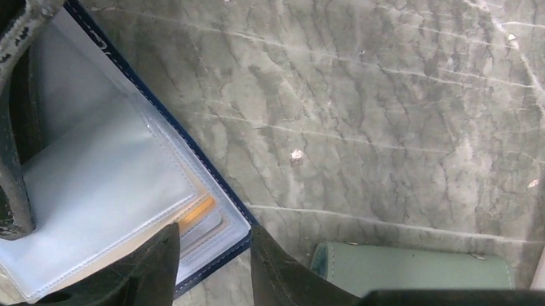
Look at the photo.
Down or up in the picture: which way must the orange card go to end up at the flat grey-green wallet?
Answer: down
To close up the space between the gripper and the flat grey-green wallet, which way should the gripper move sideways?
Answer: right
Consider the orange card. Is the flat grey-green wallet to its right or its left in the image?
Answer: right
